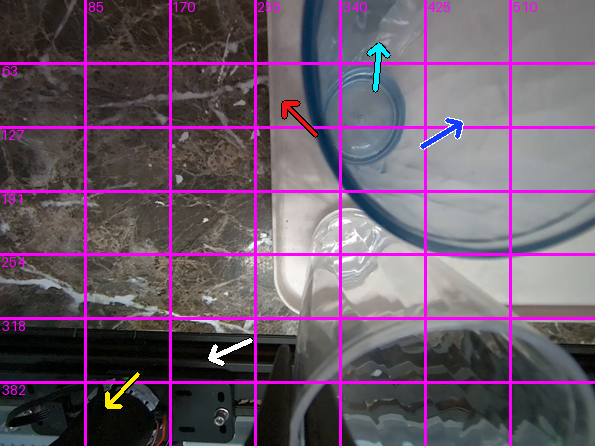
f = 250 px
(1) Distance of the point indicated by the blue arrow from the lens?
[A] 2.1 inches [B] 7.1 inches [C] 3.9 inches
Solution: B
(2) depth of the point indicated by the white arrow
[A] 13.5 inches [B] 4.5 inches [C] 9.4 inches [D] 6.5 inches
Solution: C
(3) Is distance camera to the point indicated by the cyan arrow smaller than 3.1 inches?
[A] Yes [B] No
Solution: B
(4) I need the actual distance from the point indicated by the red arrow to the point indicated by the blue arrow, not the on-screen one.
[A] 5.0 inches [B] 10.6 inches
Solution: A
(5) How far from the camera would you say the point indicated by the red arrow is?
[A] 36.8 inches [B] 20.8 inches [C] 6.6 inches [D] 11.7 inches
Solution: C
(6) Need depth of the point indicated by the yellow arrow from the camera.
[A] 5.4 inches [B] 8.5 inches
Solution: B
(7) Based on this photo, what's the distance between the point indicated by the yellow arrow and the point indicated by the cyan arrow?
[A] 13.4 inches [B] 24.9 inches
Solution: A
